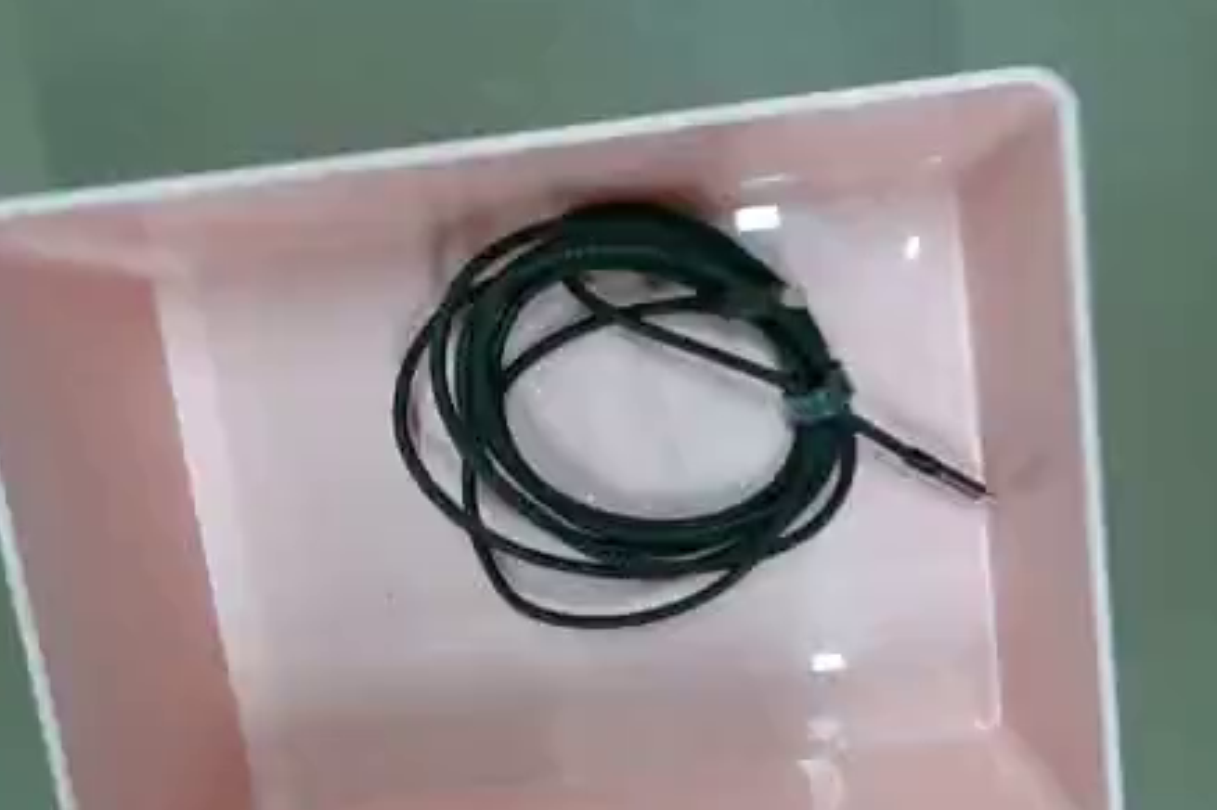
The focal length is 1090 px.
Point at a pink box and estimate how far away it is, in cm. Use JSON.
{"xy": [265, 636], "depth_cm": 42.1}
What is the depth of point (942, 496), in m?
0.414
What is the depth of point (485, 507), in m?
0.413
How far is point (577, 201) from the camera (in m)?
0.374
